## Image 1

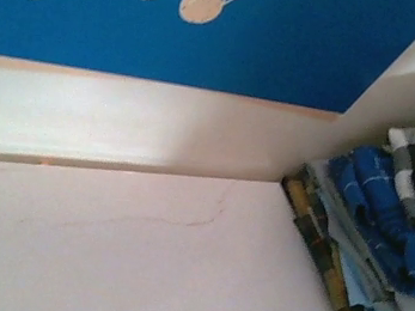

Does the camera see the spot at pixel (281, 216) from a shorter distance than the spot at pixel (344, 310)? no
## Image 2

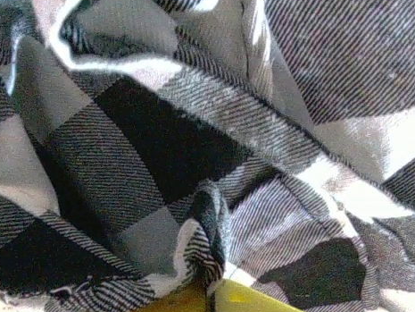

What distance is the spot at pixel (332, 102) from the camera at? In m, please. It's roughly 0.100 m from the lens.
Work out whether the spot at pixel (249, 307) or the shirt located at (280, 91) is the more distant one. I think the shirt located at (280, 91).
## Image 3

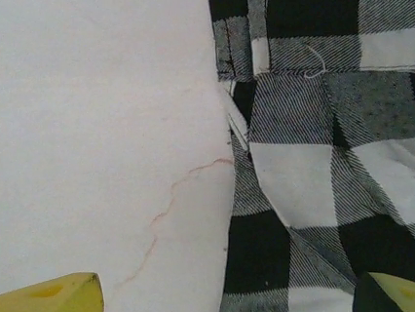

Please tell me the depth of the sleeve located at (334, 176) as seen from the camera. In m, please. Roughly 0.168 m.
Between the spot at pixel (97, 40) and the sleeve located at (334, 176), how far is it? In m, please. Estimated: 0.126 m.
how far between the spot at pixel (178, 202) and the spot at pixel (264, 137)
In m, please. About 0.050 m.
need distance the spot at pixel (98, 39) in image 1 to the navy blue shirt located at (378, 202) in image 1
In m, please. Estimated: 0.315 m.
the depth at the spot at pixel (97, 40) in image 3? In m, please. 0.180 m.
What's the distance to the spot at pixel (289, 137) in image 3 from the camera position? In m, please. Roughly 0.170 m.
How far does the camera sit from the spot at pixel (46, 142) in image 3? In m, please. It's 0.187 m away.
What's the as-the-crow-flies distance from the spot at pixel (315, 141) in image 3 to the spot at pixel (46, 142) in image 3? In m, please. It comes to 0.127 m.
